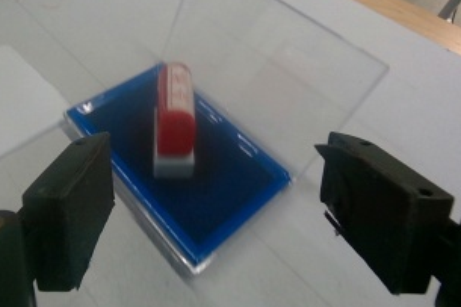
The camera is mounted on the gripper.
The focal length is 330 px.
Exceeds 10 millimeters in width: the red stamp? Yes or no? -> yes
Where along the depth axis is the red stamp, counting from the camera (millimeters)? Number only. -> 164
What is the real-world size of the red stamp at its longest (millimeters)? Number only. -> 67
